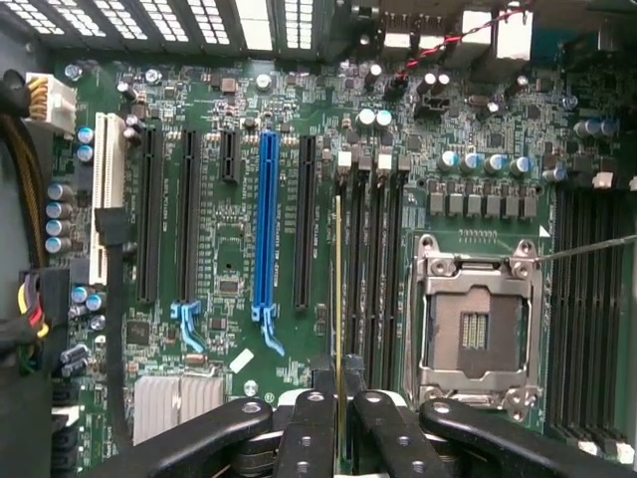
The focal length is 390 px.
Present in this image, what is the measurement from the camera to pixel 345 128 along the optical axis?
8.48 inches

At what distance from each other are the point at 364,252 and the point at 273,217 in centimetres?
5.3

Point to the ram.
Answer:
(337, 299)

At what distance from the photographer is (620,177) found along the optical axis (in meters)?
0.20

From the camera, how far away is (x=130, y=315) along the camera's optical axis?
211mm

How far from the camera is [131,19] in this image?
0.18 m

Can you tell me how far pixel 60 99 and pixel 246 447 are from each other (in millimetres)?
188

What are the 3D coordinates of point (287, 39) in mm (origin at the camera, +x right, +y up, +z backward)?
(-15, 101, -193)

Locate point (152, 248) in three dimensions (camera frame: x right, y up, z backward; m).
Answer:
(-0.086, -0.002, -0.204)

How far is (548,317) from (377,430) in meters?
0.18

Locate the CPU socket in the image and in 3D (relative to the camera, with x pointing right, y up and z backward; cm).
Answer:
(476, 324), at (8.8, -4.5, -21.7)

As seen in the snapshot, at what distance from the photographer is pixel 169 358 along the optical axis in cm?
21.2

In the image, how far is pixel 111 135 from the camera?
0.20 m

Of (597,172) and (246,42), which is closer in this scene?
(246,42)

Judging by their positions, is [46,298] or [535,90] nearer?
[46,298]

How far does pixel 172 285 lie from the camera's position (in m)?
0.21

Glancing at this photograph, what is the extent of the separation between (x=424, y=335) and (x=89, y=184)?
19.6 centimetres

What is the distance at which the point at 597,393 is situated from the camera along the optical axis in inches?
8.65
